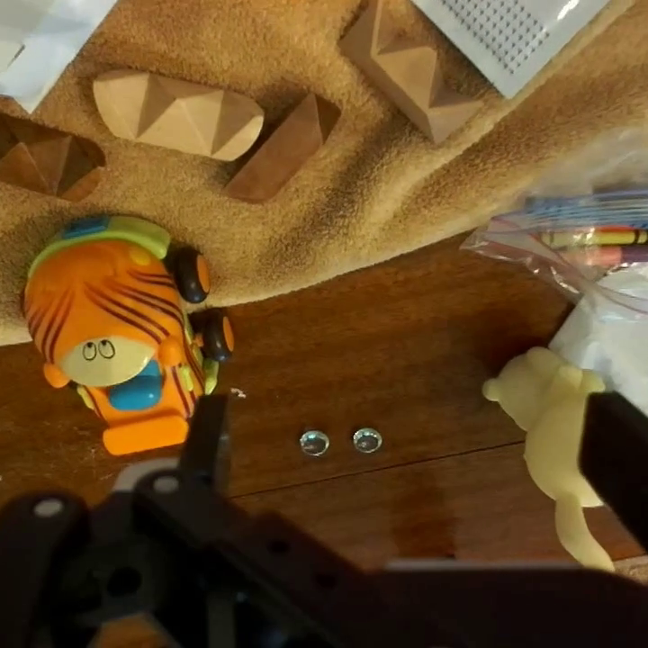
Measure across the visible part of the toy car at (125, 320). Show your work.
Real size ≈ 12.3 cm
Endpoints: (86, 219), (174, 444)
Size in pixels = √((174 − 86)² + (444 − 219)²) = 242 px
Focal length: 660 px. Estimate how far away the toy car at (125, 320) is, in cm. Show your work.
Depth = focal length × real size / size in pixels = 660 × 12.3 / 242 = 33.5 cm
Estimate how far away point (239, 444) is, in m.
0.43
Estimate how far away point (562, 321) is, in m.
0.38
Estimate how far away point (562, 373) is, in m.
0.35
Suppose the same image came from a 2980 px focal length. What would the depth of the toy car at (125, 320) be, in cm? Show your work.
Depth = focal length × real size / size in pixels = 2980 × 12.3 / 242 = 151.5 cm
